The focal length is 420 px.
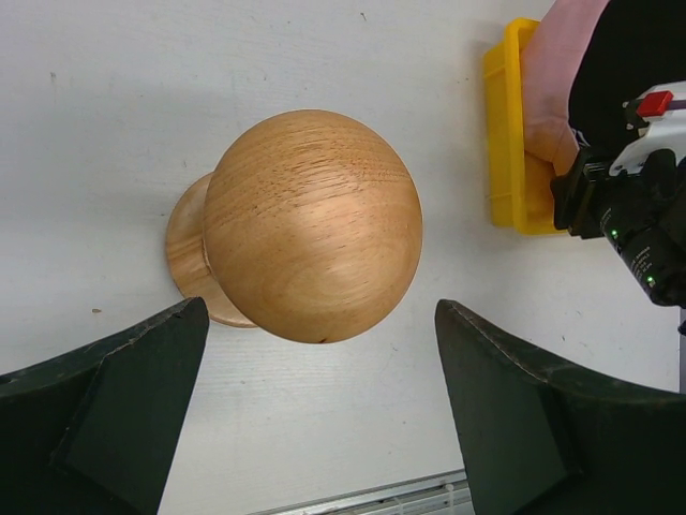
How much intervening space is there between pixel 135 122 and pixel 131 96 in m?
0.024

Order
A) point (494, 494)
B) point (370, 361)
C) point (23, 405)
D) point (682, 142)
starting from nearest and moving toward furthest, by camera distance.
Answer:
point (23, 405) < point (494, 494) < point (682, 142) < point (370, 361)

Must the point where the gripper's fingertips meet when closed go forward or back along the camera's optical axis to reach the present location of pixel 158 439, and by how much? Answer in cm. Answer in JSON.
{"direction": "back", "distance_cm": 3.8}

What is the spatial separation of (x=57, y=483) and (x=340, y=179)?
15.9cm

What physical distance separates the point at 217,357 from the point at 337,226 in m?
0.262

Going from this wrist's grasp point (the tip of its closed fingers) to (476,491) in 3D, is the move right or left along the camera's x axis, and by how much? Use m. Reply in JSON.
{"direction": "right", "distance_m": 0.042}

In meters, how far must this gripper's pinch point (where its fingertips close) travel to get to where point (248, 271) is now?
0.059

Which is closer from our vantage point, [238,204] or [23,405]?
[23,405]

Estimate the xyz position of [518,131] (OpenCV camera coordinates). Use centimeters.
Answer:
(20.7, -14.7, 47.3)

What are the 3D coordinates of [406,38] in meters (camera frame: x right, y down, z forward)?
(0.084, -0.261, 0.489)

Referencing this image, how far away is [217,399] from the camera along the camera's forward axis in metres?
0.408

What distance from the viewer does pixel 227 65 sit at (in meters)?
0.411

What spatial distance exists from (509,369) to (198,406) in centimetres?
37.5

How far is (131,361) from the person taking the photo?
97mm

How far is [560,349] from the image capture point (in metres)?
0.587

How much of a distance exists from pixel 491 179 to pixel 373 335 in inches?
9.58

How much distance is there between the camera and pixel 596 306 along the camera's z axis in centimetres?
61.4

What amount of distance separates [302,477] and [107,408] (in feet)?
1.333

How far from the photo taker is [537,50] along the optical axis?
46.1 cm

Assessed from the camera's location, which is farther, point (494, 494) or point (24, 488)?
point (494, 494)

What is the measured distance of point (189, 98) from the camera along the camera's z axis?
397 millimetres

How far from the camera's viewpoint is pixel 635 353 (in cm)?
64.6

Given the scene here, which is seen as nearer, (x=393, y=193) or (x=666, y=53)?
(x=393, y=193)

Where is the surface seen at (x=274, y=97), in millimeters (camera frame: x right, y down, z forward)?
(-61, -168, 429)

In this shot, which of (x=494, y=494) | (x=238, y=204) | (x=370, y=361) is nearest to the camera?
(x=494, y=494)

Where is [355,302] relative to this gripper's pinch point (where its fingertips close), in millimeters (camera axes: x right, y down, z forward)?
(16, 3, 61)

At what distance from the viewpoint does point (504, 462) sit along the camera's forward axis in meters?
0.090
